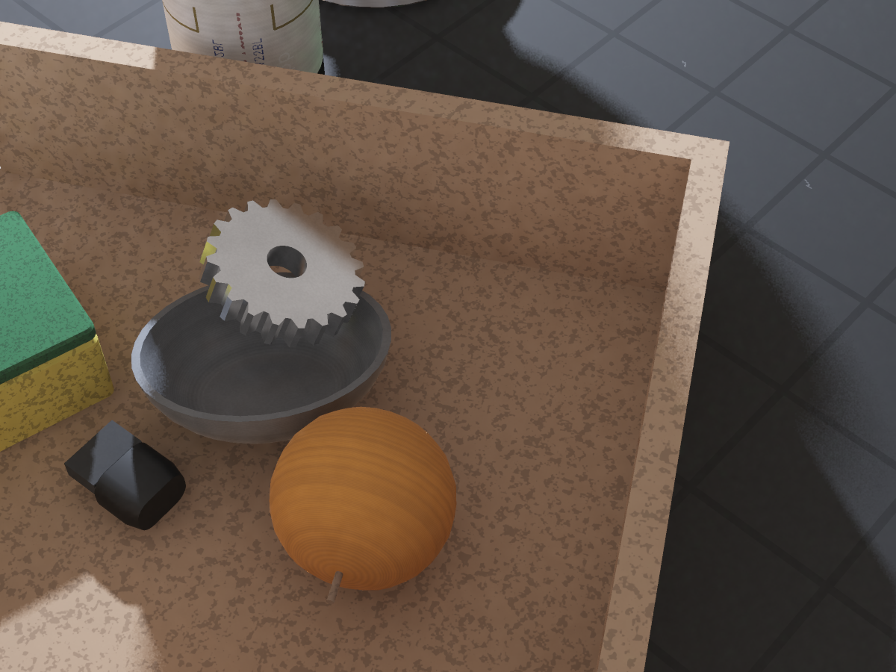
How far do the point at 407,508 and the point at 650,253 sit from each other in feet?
0.524

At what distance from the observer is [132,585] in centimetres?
46.4

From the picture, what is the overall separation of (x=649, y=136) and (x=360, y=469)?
16.3cm

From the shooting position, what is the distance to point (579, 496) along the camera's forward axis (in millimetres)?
486

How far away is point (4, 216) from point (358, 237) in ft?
0.443

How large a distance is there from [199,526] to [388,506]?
8.8cm

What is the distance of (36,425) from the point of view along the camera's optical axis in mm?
496

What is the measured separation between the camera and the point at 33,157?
0.569 meters

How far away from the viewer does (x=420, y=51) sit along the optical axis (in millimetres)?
632

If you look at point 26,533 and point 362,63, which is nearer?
point 26,533

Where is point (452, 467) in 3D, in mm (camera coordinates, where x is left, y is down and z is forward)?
(-2, 46, 493)

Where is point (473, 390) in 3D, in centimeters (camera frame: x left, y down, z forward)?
(-0.9, 2.0, 51.3)

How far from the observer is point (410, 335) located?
1.736ft

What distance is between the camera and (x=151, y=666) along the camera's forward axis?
0.447m

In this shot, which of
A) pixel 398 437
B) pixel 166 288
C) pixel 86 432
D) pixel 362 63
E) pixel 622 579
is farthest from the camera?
pixel 362 63

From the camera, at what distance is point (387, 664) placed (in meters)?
0.447

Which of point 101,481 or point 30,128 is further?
point 30,128
